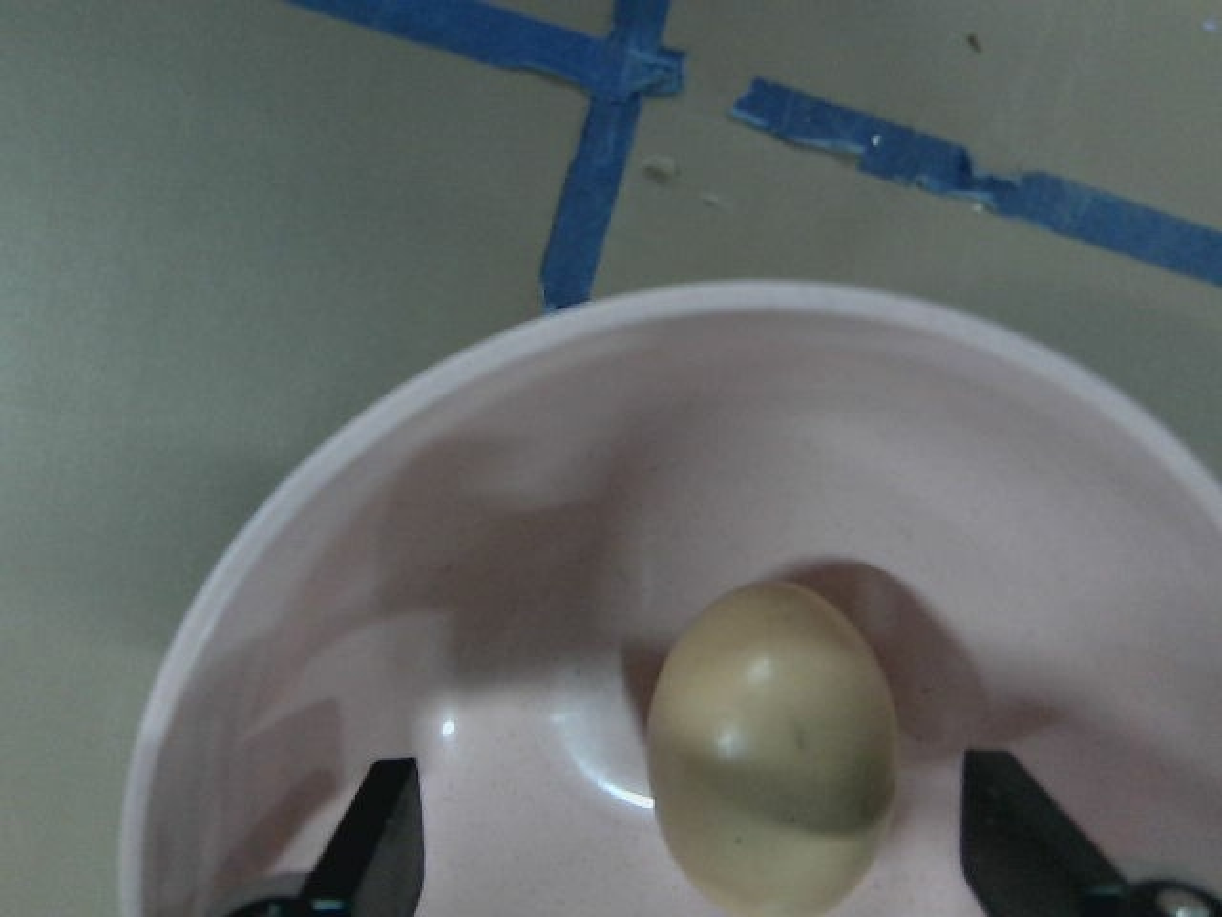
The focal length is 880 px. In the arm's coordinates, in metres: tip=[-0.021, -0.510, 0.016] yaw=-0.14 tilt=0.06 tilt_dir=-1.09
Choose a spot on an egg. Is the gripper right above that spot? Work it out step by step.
Egg: pixel (770, 736)
Spot straight below the gripper: (684, 778)
Gap right in the picture: about 0.011 m
Gap up in the picture: about 0.019 m
Picture right, in the arm's axes = (cos(yaw), sin(yaw)) = (cos(-0.14), sin(-0.14)) = (0.990, -0.140)
Picture up, in the arm's axes = (-sin(yaw), cos(yaw)) = (0.140, 0.990)
Move = gap right * picture right + gap up * picture up = 0.011 * (0.990, -0.140) + 0.019 * (0.140, 0.990) = (0.014, 0.017) m
Target = tip + move = (-0.021, -0.510) + (0.014, 0.017) = (-0.007, -0.493) m
Length of the move = sqrt(0.014^2 + 0.017^2) = 0.022 m
Lined up (within 0.02 m)? 0.022 >= 0.02, so no
